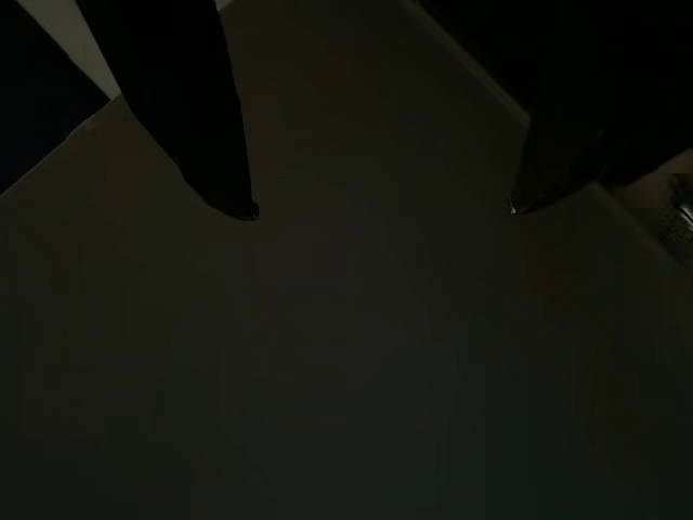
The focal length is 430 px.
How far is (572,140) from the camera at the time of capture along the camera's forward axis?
0.08 metres
